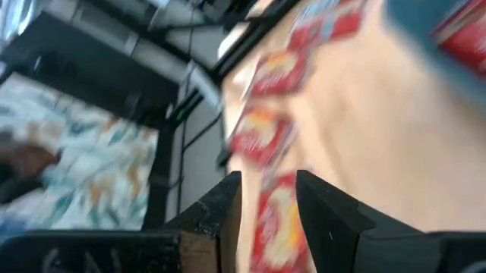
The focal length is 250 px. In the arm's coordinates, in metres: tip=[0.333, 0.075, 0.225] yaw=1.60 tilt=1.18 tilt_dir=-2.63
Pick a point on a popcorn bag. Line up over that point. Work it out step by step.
Popcorn bag: pixel (335, 23)
Going straight down, the gripper lands at: (435, 246)
Error right in the image ≈ -0.009 m
Error up in the image ≈ 0.373 m
Image right, in the arm's axes = (cos(yaw), sin(yaw)) = (cos(1.60), sin(1.60)) = (-0.029, 1.000)
Image up, in the arm's axes = (-sin(yaw), cos(yaw)) = (-1.000, -0.029)
Move = error right × image right + error up × image up = -0.009 × (-0.029, 1.000) + 0.373 × (-1.000, -0.029) = (-0.373, -0.020) m
Target = tip + move = (0.333, 0.075) + (-0.373, -0.020) = (-0.040, 0.055) m
Distance to move = √((-0.373)² + (-0.020)²) = 0.374 m
Already lined up (within 0.02 m)? 0.374 ≥ 0.02, so no
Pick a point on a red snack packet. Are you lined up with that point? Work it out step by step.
Red snack packet: pixel (262, 135)
Going straight down, the gripper lands at: (435, 246)
Error right in the image ≈ -0.200 m
Error up in the image ≈ 0.227 m
Image right, in the arm's axes = (cos(yaw), sin(yaw)) = (cos(1.60), sin(1.60)) = (-0.029, 1.000)
Image up, in the arm's axes = (-sin(yaw), cos(yaw)) = (-1.000, -0.029)
Move = error right × image right + error up × image up = -0.200 × (-0.029, 1.000) + 0.227 × (-1.000, -0.029) = (-0.221, -0.207) m
Target = tip + move = (0.333, 0.075) + (-0.221, -0.207) = (0.112, -0.132) m
Distance to move = √((-0.221)² + (-0.207)²) = 0.303 m
Lined up (within 0.02 m)? 0.303 ≥ 0.02, so no
